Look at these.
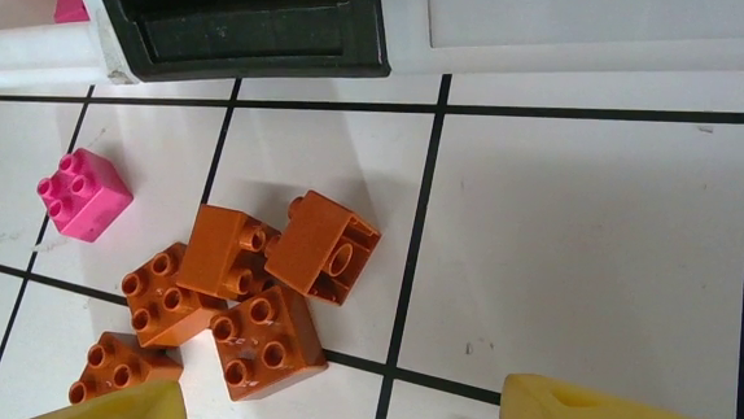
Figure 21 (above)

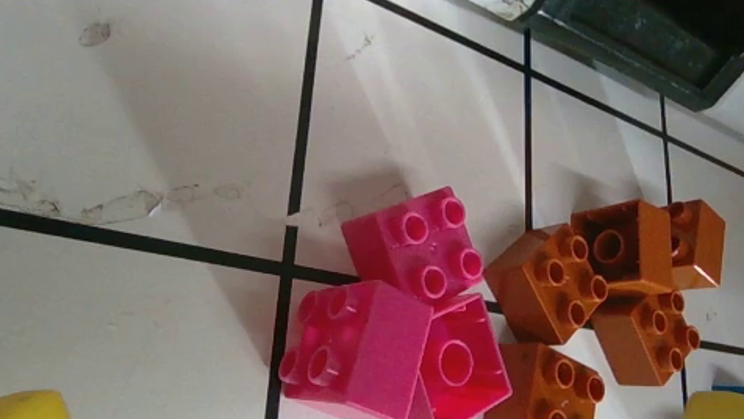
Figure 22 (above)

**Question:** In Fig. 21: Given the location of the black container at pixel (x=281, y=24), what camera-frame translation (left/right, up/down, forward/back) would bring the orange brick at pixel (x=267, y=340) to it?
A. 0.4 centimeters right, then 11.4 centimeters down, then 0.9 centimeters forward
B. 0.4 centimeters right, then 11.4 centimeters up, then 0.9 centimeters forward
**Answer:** B

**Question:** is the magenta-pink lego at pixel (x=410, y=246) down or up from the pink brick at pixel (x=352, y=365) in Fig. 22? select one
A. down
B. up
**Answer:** B

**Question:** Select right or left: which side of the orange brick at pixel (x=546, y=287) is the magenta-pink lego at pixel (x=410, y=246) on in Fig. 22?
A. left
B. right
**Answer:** A

